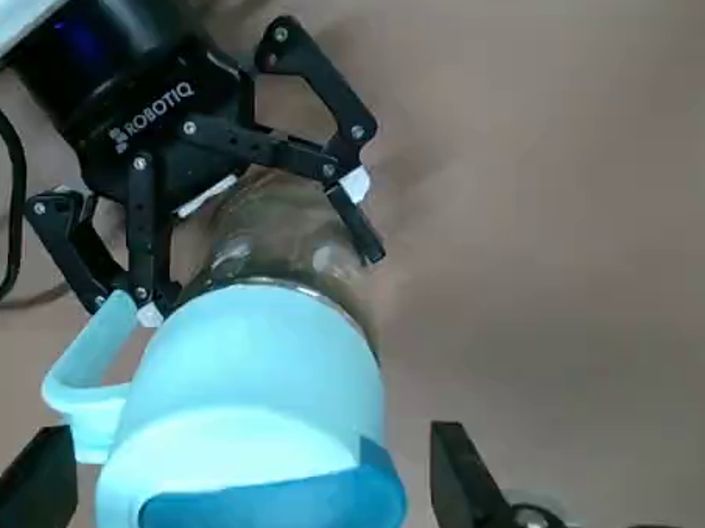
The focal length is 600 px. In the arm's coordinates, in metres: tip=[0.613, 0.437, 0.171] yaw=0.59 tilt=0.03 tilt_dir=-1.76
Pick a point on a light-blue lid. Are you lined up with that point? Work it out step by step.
Light-blue lid: at (242, 464)
Spot straight below the gripper: (256, 429)
Offset right in the image ≈ 0.000 m
Offset up in the image ≈ 0.011 m (measured in the arm's xy plane; from this camera angle, the point appears below the landing spot)
Image right, in the arm's axes = (cos(yaw), sin(yaw)) = (cos(0.59), sin(0.59)) = (0.831, 0.556)
Image up, in the arm's axes = (-sin(yaw), cos(yaw)) = (-0.556, 0.831)
Move = offset right × image right + offset up × image up = 0.000 × (0.831, 0.556) + 0.011 × (-0.556, 0.831) = (-0.006, 0.009) m
Target = tip + move = (0.613, 0.437) + (-0.006, 0.009) = (0.607, 0.446) m
Length of the move = √((-0.006)² + 0.009²) = 0.011 m
Lined up (within 0.02 m)? 0.011 < 0.02, so yes
